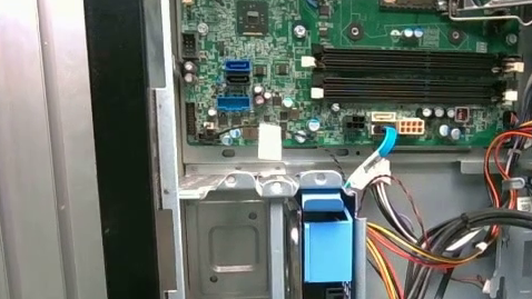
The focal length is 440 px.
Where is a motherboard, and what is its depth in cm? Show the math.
Position in the image: (327, 42)
Edges: (180, 45), (516, 45)
Apparent size = 516 − 180 = 336 px
Actual size ≈ 24.3 cm
Distance from the camera = focal length × actual size / apparent size = 440 × 24.3 / 336 = 31.8 cm
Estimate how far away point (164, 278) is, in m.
0.168
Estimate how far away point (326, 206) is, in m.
0.181
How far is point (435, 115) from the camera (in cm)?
32.1
